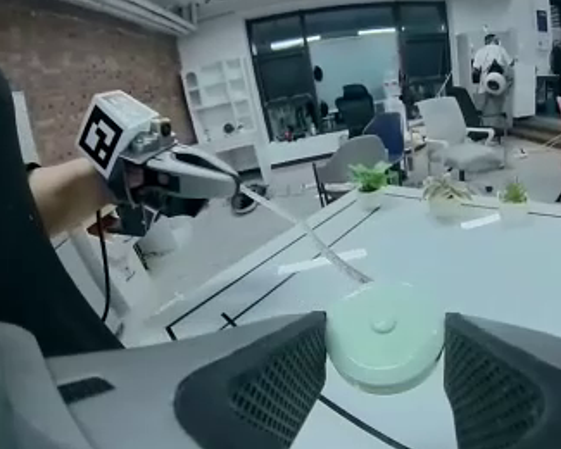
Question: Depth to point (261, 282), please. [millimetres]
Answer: 441 millimetres

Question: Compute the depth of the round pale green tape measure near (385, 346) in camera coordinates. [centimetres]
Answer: 9 centimetres

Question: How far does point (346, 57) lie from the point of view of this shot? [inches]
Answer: 152 inches

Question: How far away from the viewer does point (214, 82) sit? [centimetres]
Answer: 392 centimetres

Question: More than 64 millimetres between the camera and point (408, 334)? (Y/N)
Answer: Y

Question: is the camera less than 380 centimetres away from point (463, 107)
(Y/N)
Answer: Y

